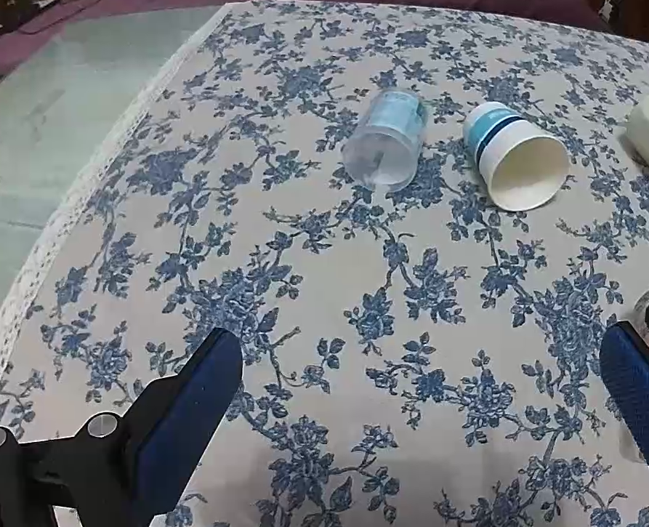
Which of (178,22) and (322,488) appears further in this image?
(178,22)

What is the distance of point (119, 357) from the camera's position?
0.274 meters

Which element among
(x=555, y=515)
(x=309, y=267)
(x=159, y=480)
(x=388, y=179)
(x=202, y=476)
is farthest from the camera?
(x=388, y=179)

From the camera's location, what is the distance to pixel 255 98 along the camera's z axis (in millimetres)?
457

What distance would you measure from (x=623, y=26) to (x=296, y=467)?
48.92 inches

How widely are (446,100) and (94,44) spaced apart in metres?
0.607

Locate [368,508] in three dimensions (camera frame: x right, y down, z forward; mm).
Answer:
(16, 130, 211)

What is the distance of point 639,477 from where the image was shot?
0.194 metres

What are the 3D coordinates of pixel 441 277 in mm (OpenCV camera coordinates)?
(80, 10, 302)

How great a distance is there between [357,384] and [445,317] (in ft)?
0.244

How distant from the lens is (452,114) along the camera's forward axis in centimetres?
43.1

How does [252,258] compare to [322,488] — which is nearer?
[322,488]

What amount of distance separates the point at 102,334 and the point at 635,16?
124.4 cm

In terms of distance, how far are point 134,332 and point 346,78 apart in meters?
0.361

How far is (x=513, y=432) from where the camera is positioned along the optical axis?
227 millimetres

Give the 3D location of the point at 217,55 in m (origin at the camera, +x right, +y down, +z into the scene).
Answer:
(-0.155, -0.269, 0.543)

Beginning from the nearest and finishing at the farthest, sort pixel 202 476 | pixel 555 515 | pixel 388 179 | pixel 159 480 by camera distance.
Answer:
pixel 159 480 < pixel 555 515 < pixel 202 476 < pixel 388 179

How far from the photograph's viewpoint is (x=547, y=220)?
1.082ft

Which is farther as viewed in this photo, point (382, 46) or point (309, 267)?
point (382, 46)

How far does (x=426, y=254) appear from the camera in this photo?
0.316 m

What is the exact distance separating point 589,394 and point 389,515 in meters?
0.142

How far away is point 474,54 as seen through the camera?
525 millimetres

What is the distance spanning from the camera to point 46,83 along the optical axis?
0.556 meters
